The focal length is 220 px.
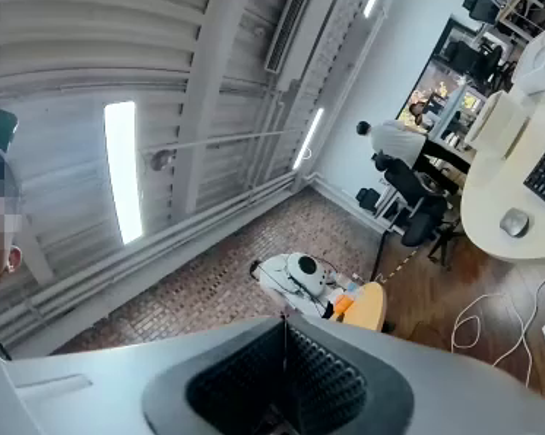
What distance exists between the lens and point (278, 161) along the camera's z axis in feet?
14.460

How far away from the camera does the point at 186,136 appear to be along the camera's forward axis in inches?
84.58

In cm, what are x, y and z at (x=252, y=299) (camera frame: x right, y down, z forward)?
(-26.3, 103.7, 268.8)

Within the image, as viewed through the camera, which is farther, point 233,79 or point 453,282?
point 233,79

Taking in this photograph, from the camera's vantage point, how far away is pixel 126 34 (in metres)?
1.155

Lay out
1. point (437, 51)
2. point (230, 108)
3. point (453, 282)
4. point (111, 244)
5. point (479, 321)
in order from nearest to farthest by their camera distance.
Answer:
1. point (479, 321)
2. point (453, 282)
3. point (111, 244)
4. point (230, 108)
5. point (437, 51)

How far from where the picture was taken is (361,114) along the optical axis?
169.08 inches

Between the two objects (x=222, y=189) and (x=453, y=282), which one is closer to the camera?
(x=453, y=282)

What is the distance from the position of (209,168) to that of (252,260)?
4.744 ft

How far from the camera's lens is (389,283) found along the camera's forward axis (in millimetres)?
2929

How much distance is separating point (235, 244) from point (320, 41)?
3228 mm

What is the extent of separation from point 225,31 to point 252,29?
2.295 ft

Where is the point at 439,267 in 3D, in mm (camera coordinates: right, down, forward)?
(1720, 544, 1914)

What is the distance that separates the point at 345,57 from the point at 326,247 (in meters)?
3.734

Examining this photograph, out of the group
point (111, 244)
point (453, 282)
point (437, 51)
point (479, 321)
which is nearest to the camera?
point (479, 321)

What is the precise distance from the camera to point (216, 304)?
2.498 metres

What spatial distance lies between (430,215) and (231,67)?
2559 mm

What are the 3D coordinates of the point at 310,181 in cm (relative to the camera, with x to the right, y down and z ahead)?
(93.0, -88.1, 529.8)

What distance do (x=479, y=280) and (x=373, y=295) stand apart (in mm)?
1020

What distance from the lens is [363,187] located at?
4.912 m

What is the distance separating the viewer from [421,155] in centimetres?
244.0

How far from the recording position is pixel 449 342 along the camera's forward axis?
114.3cm

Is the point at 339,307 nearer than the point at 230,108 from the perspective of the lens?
Yes
